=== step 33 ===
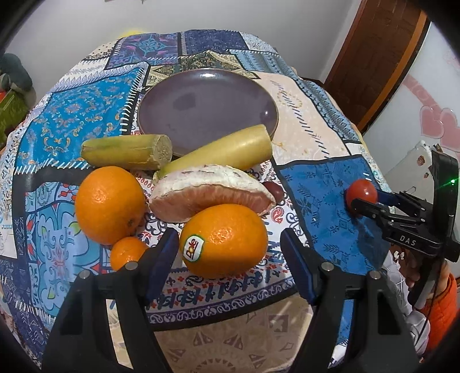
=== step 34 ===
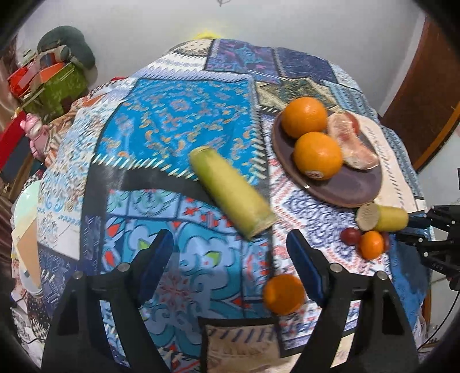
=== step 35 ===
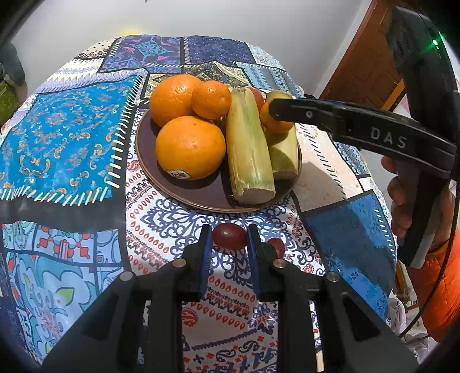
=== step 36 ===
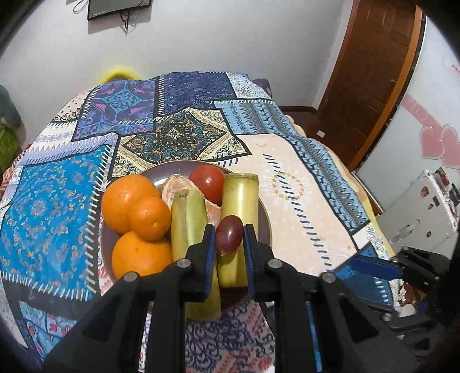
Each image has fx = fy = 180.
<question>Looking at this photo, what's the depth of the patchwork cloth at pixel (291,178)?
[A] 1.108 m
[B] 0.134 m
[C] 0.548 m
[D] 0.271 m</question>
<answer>D</answer>
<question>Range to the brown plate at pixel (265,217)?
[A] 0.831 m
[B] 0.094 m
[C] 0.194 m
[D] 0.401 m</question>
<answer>C</answer>
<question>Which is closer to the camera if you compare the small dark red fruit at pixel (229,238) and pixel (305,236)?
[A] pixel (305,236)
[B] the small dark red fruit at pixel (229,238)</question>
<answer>B</answer>
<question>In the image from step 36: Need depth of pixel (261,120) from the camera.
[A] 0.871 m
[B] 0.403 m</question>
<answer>B</answer>
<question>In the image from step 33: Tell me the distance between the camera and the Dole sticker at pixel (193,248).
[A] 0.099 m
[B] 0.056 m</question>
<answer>A</answer>
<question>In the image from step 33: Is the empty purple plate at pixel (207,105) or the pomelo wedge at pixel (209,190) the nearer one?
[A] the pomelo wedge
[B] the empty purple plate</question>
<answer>A</answer>
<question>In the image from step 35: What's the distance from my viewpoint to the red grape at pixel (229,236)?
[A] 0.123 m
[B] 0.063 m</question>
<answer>A</answer>
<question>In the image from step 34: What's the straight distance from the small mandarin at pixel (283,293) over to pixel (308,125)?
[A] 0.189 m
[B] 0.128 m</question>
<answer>A</answer>
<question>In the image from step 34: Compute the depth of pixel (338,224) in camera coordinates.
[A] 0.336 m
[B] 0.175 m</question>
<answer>B</answer>
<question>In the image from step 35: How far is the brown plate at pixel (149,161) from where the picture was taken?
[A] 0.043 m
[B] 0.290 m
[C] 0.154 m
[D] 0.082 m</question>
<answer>C</answer>
